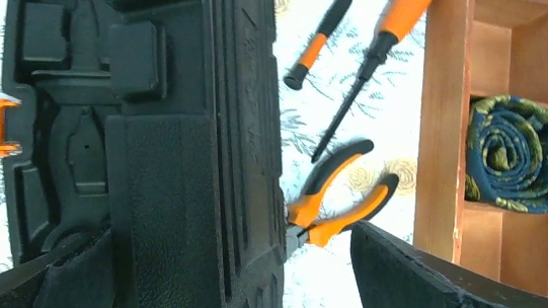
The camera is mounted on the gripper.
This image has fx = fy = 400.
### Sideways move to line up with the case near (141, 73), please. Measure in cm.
2.9 centimetres to the left to line up with the case near (141, 73).

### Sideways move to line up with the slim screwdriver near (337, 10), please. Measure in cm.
8.0 centimetres to the right to line up with the slim screwdriver near (337, 10).

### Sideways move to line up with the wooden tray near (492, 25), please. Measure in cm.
23.2 centimetres to the right to line up with the wooden tray near (492, 25).

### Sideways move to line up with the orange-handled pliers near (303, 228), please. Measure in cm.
5.0 centimetres to the right to line up with the orange-handled pliers near (303, 228).

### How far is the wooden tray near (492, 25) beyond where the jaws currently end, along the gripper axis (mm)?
Looks like 259 millimetres.

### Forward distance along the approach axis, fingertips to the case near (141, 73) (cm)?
2.1 centimetres ahead.

